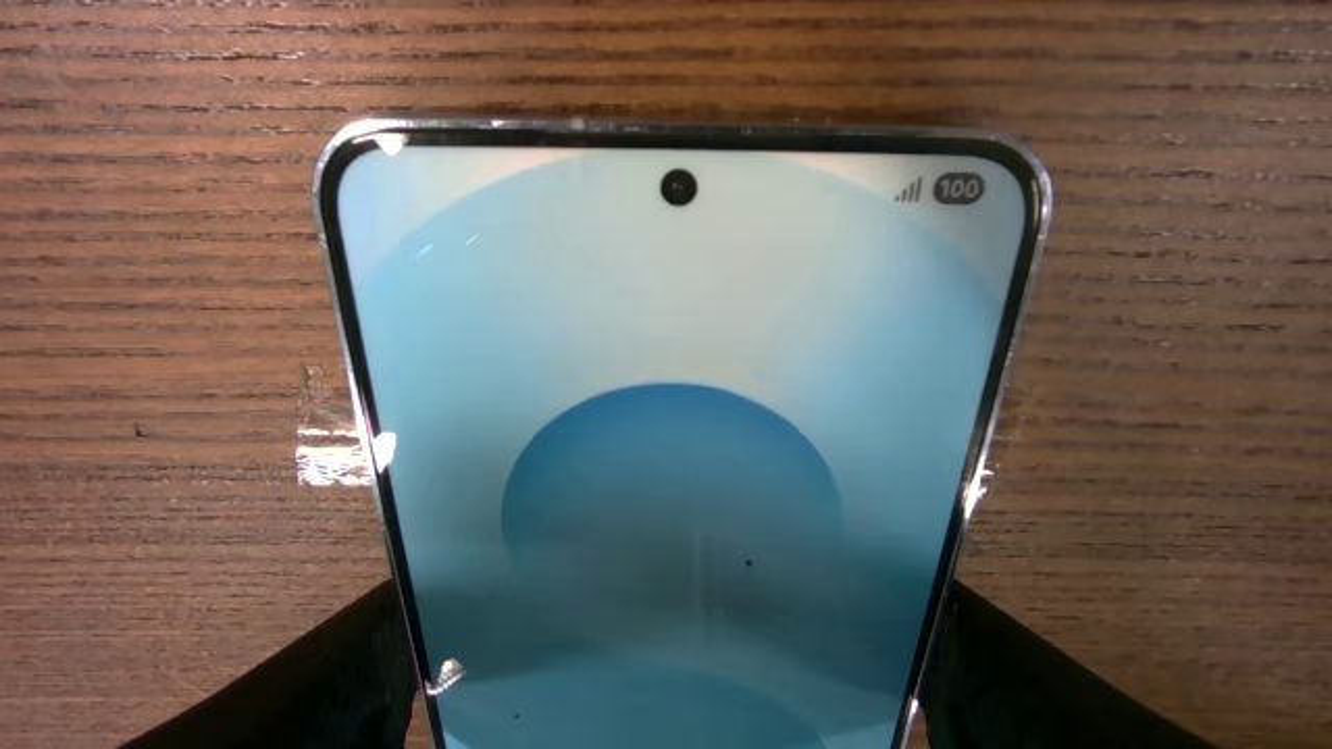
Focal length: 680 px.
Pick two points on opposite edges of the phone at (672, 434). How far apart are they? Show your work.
Actual size ≈ 6.9 cm
Edge pixels: (365, 434), (989, 434)
Size in pixels = 989 - 365 = 624 px
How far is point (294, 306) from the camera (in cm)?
7.8
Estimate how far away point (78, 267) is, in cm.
7.7
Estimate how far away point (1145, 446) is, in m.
0.085
